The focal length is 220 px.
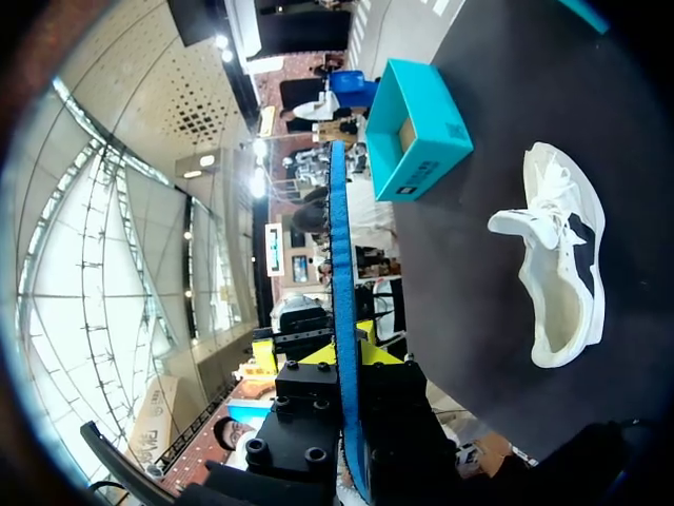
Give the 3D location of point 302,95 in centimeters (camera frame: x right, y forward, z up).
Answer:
(-120.7, 428.3, 403.2)

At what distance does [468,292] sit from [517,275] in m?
0.171

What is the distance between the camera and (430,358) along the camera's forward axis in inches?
27.40

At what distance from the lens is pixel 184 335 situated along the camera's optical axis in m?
4.128

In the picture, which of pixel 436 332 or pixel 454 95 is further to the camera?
pixel 436 332

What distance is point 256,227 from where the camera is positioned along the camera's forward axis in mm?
6314

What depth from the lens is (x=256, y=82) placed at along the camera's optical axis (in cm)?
448.4

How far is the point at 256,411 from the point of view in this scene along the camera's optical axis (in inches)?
42.76

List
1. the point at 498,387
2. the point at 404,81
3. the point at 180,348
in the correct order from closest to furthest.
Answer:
the point at 498,387
the point at 404,81
the point at 180,348

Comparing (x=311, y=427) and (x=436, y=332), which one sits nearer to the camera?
(x=311, y=427)

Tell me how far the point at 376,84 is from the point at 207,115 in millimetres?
4957

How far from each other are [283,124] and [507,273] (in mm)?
6514

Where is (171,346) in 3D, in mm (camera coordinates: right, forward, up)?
(-4131, 3522, -1989)

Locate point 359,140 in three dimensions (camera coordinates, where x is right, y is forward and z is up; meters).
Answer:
(0.166, 4.218, 2.502)

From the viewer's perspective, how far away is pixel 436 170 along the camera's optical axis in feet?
1.614

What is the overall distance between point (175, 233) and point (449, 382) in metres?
6.371

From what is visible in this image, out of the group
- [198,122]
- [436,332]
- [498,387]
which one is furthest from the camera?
[198,122]

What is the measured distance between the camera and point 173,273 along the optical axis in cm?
420.3

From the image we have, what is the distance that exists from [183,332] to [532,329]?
6.156m

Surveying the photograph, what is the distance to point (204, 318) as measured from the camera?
5.138 metres

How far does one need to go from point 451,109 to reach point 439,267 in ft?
1.421

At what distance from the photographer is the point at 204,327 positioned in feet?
16.511

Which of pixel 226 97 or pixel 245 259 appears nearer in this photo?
pixel 226 97
